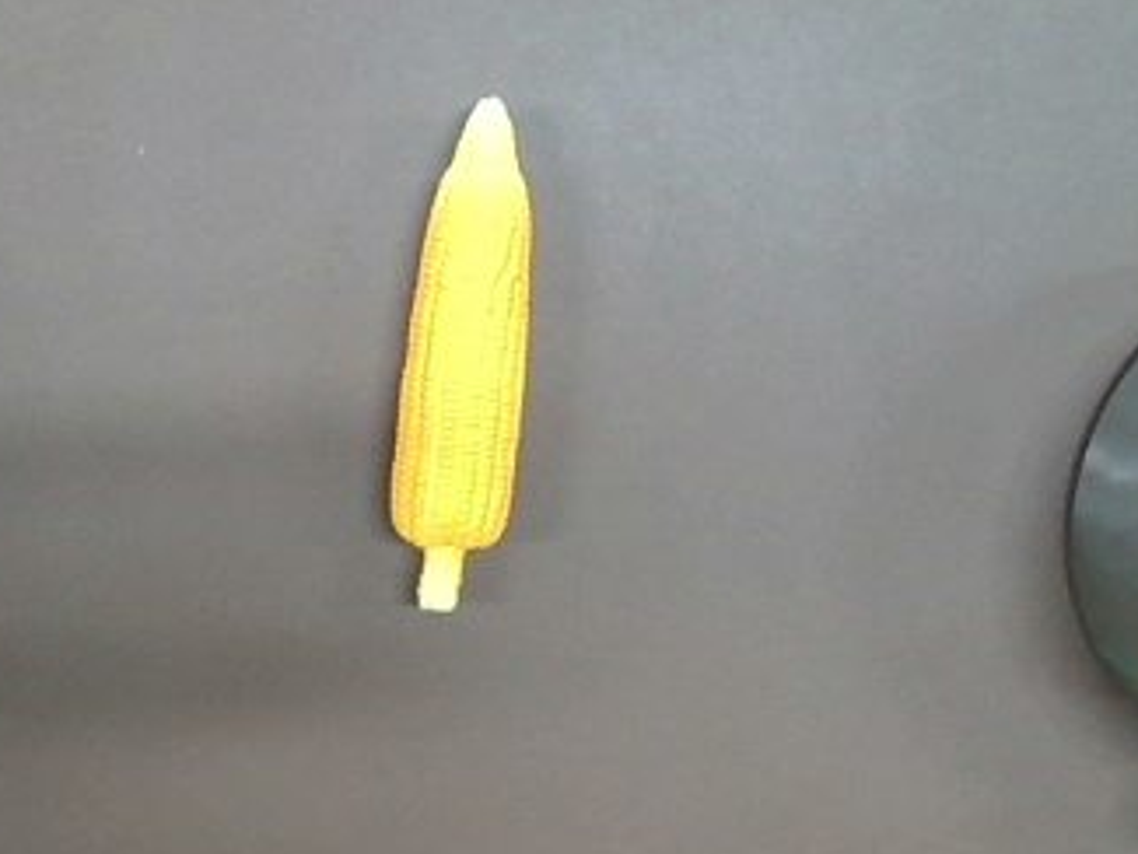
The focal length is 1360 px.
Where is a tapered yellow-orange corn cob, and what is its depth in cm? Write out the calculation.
Location: (463, 355)
Edge pixels: (440, 609), (491, 100)
Apparent span = √((491 − 440)² + (609 − 100)²) = 512 px
Actual span ≈ 20.9 cm
Distance from the camera = focal length × actual span ÷ apparent span = 1360 × 20.9 ÷ 512 = 55.5 cm
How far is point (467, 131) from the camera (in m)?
0.543
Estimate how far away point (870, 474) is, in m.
0.592
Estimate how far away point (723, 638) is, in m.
0.611
